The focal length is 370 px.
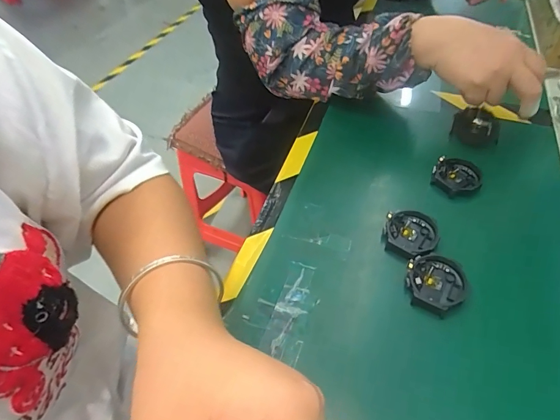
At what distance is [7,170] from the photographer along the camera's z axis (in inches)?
8.39

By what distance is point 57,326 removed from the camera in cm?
22.2

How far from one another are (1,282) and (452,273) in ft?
1.005

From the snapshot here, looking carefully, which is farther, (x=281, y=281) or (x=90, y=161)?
(x=281, y=281)

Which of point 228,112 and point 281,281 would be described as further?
point 228,112

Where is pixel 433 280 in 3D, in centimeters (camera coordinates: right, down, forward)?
(13.2, 6.1, 30.7)

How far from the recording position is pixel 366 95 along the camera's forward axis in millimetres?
482

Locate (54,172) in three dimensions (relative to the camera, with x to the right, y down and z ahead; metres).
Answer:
(-0.131, -0.022, 0.233)

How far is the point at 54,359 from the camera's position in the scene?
229 mm

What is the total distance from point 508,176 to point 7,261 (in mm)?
525

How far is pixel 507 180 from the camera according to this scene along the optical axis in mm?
472

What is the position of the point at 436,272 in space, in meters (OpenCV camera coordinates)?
(0.137, 0.054, 0.311)

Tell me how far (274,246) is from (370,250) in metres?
0.089

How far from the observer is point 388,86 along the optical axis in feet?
1.375

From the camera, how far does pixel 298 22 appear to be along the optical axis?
1.474ft

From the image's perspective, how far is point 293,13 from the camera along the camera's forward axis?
17.66 inches

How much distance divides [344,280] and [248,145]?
44.1 cm

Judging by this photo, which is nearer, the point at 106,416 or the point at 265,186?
the point at 106,416

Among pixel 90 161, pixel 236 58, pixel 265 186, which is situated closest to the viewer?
pixel 90 161

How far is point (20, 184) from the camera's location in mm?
222

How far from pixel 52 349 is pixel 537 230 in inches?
20.59

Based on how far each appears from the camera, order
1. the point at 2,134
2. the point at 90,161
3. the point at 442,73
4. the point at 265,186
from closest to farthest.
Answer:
1. the point at 2,134
2. the point at 90,161
3. the point at 442,73
4. the point at 265,186

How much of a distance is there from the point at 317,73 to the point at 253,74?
198 mm
